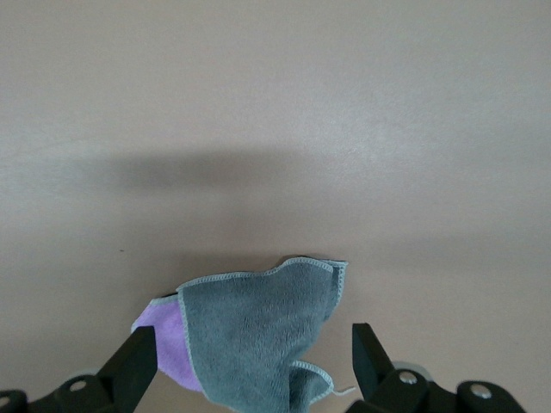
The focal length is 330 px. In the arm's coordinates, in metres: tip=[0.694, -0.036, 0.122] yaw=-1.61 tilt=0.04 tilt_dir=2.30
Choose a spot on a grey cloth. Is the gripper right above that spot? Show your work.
Grey cloth: at (251, 323)
Spot straight below the gripper: (267, 255)
Error right in the picture ≈ -0.011 m
Error up in the picture ≈ -0.042 m
Picture right, in the arm's axes = (cos(yaw), sin(yaw)) = (cos(-1.61), sin(-1.61)) = (-0.039, -0.999)
Picture up, in the arm's axes = (-sin(yaw), cos(yaw)) = (0.999, -0.039)
Move = error right × picture right + error up × picture up = -0.011 × (-0.039, -0.999) + (-0.042) × (0.999, -0.039) = (-0.042, 0.013) m
New position = tip + move = (0.694, -0.036) + (-0.042, 0.013) = (0.652, -0.023) m
Distance to move = √((-0.042)² + 0.013²) = 0.044 m
Lined up (within 0.02 m)? 0.044 ≥ 0.02, so no
